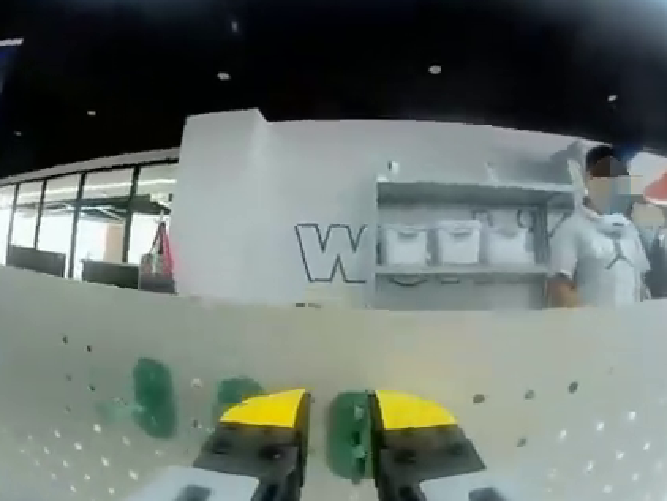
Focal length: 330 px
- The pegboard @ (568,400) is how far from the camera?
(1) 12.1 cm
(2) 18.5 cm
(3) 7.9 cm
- (1) 12.1 cm
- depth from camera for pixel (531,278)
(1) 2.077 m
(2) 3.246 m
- (1) 2.077 m
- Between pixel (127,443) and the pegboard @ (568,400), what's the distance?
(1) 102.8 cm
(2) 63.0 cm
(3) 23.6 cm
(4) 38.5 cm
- (3) 23.6 cm
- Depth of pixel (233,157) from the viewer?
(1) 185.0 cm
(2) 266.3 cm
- (2) 266.3 cm
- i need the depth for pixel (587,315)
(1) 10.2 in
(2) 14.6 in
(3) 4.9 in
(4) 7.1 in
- (3) 4.9 in
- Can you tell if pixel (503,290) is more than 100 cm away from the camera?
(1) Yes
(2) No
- (1) Yes
